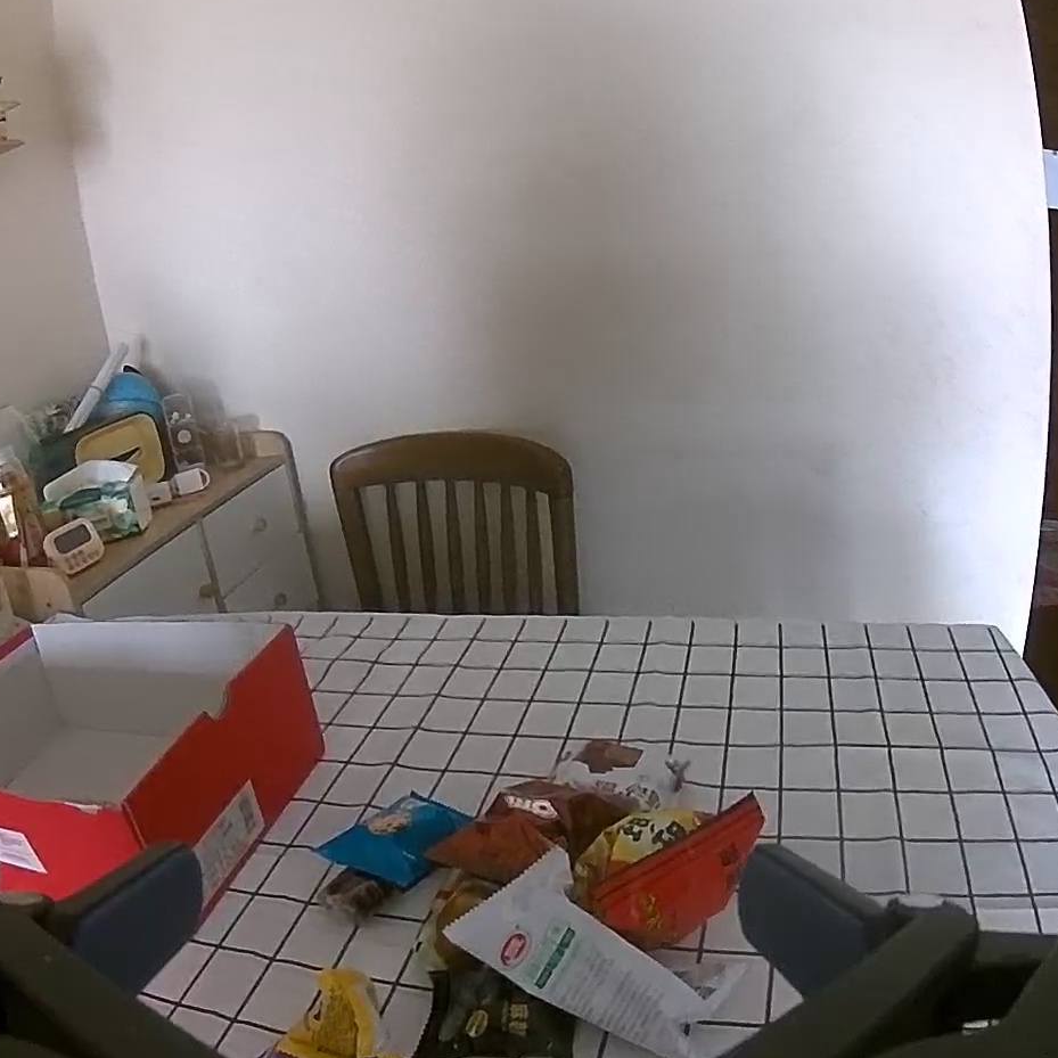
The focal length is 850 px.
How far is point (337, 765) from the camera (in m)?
0.60
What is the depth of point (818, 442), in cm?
119.0
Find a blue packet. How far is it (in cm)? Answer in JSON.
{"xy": [387, 844], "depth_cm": 45.7}
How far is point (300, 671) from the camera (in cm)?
58.4
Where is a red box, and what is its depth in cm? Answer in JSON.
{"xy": [90, 741], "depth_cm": 67.1}
